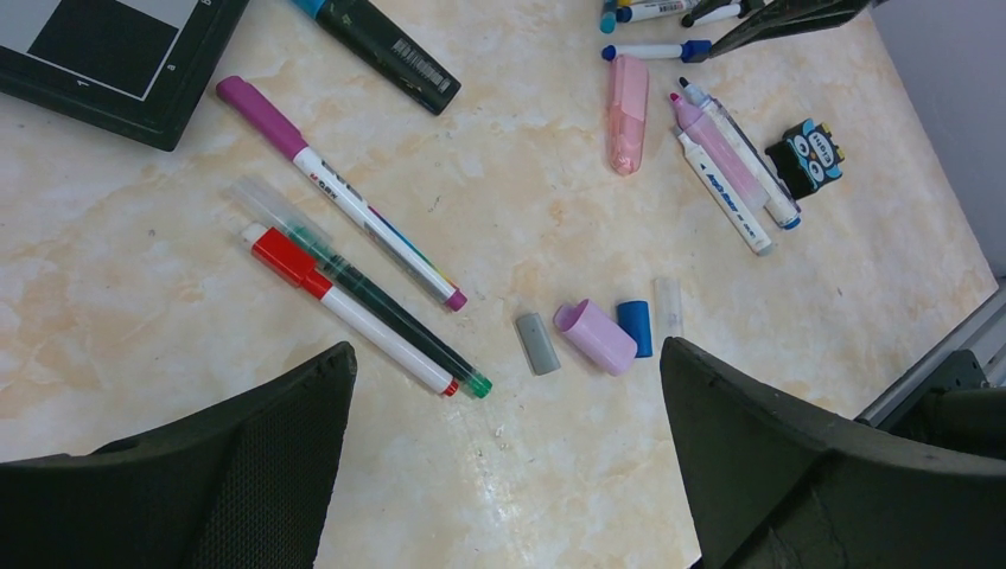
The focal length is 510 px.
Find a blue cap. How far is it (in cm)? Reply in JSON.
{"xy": [634, 311], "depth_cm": 28.6}
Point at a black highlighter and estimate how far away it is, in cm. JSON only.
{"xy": [407, 56], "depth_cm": 25.7}
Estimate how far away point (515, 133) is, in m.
0.294
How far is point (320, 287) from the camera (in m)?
0.213
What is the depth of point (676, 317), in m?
0.306
